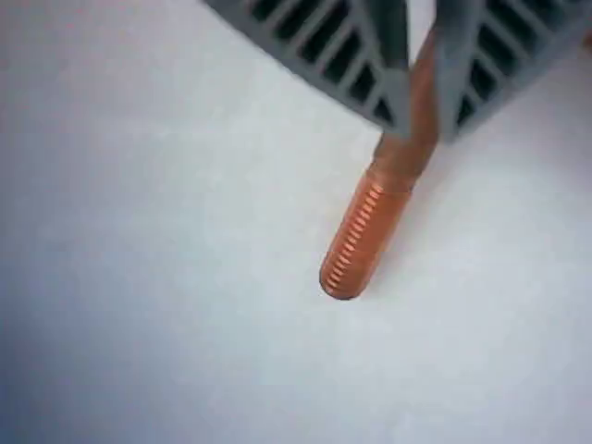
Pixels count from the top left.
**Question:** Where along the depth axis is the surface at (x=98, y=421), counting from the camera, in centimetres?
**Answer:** Close to 14.0 centimetres.

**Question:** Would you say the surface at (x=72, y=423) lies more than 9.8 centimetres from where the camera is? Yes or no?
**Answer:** Yes

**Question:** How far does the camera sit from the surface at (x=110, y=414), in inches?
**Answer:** 5.6 inches from the camera.

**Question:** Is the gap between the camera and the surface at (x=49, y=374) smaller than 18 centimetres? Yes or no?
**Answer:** Yes

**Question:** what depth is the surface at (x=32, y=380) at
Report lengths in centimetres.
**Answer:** 14.0 centimetres from the camera.

